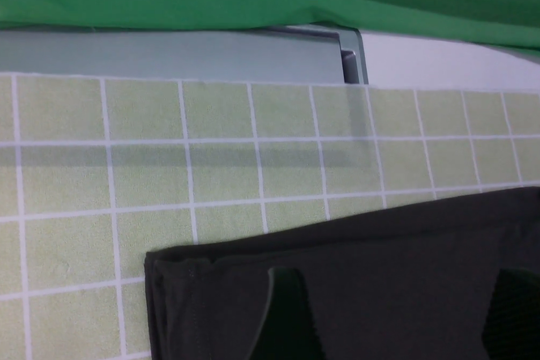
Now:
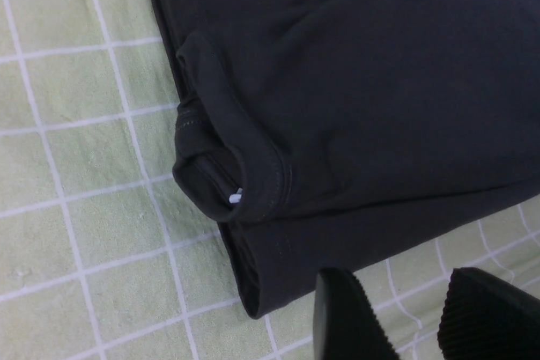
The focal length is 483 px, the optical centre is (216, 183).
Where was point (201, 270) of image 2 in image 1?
out of view
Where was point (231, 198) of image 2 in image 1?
out of view
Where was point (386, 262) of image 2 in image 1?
out of view
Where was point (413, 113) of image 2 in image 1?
out of view
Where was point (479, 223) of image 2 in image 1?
out of view
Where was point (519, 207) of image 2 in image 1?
out of view
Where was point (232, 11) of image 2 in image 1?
out of view
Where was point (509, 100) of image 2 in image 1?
out of view
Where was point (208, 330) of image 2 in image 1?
out of view
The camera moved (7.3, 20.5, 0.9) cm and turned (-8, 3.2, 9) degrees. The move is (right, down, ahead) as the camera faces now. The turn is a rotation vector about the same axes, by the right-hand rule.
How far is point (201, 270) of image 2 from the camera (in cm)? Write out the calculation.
In image 1: out of view, so can't triangulate
Depth ≈ 27.8 cm
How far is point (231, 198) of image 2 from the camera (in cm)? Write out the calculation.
In image 1: out of view, so can't triangulate
Depth ≈ 26.2 cm
